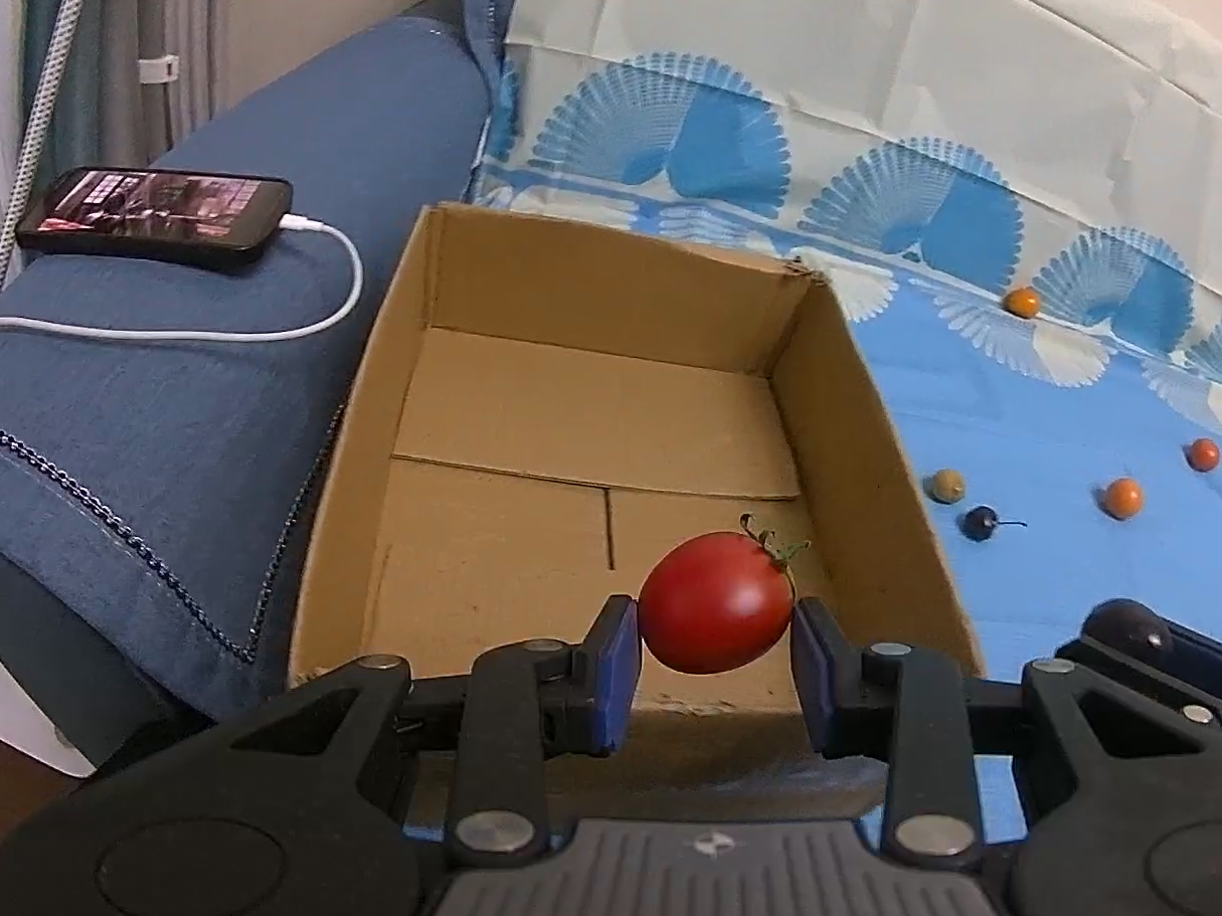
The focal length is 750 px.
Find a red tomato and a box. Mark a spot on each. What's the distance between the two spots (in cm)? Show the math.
Red tomato: at (714, 603), depth ≈ 14.0 cm
Box: at (574, 399), depth ≈ 49.4 cm
Difference in the image plane ≈ 11.1 cm
Depth difference = 49.4 − 14.0 = 35.4 cm
Straight-line distance = √(difference in the image plane² + depth difference²) = √(11.1² + 35.4²) = 37.1 cm
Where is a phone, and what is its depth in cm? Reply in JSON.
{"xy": [216, 222], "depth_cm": 29.9}
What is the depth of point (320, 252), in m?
0.350
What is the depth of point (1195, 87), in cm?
70.5
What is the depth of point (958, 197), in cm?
77.2
